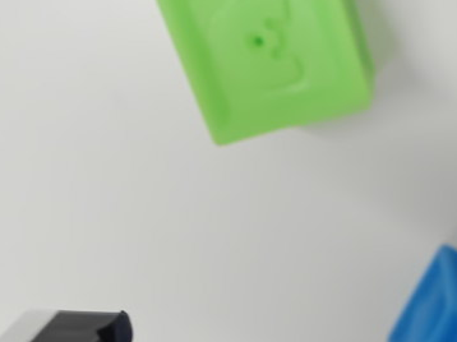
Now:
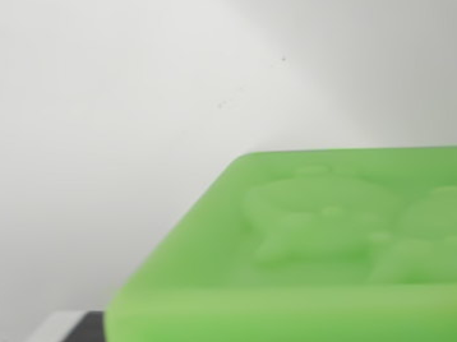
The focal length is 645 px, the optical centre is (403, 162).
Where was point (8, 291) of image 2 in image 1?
[118, 72]
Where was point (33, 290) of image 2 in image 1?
[129, 68]
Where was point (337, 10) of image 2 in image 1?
out of view
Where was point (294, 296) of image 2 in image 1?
out of view
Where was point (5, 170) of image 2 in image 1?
[105, 11]
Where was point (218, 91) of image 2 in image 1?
out of view
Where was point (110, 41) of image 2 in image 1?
out of view
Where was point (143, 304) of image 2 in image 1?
out of view
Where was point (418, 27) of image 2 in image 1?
out of view
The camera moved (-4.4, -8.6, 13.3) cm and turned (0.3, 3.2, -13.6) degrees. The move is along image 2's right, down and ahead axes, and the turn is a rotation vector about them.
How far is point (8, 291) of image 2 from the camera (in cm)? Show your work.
Match in image 1: (118, 72)
Lens distortion: small
Corrected for the turn = (118, 72) rotated by (-0.3, -3.2, 13.6) degrees = (104, 3)
Disparity in y = 3 − 291 = -288 px
Pixels from centre = 3 − 162 = -159 px
Depth = (focal length × move down − pixels from centre × move ahead) ÷ disparity = (645 × (-8.6) − (-159) × 13.3) ÷ (-288) = (-5547 − (-2114.7)) ÷ (-288) = -3432.3 ÷ (-288) = 11.9 cm
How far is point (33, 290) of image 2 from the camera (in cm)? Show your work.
Match in image 1: (129, 68)
Lens distortion: small
Corrected for the turn = (129, 68) rotated by (-0.3, -3.2, 13.6) degrees = (117, 2)
Disparity in y = 2 − 290 = -288 px
Pixels from centre = 2 − 162 = -160 px
Depth = (focal length × move down − pixels from centre × move ahead) ÷ disparity = (645 × (-8.6) − (-160) × 13.3) ÷ (-288) = (-5547 − (-2128)) ÷ (-288) = -3419 ÷ (-288) = 11.9 cm
